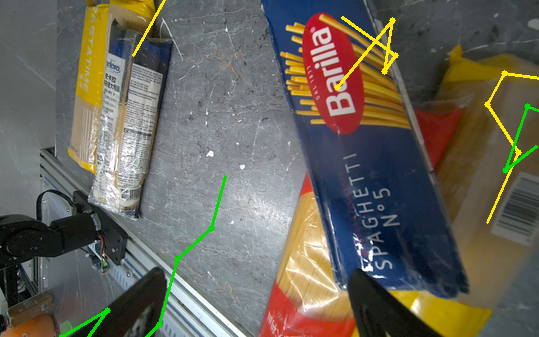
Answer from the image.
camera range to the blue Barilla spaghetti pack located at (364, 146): 12.1 cm
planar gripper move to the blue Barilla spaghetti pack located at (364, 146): 6.6 cm right; 4.6 cm up
